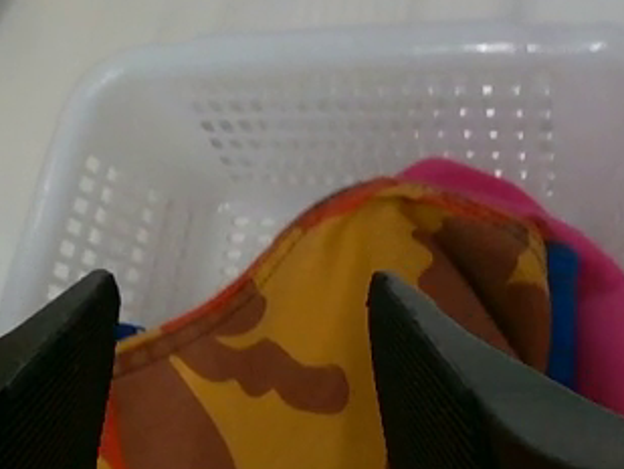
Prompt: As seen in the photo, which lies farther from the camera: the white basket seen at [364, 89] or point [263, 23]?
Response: point [263, 23]

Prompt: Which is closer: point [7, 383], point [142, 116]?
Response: point [7, 383]

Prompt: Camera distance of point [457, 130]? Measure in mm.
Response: ~337 millimetres

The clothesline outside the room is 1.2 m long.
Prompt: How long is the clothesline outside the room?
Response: The clothesline is 1.2 m long.

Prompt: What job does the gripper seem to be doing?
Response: Picking up or placing cloth at a basket

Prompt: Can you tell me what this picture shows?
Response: Two dark gripper fingers reach toward a yellow and brown patterned cloth in a white plastic basket, with pink and blue material beside it.

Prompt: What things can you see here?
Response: Basket, several pieces of fabric, dark gripper fingers

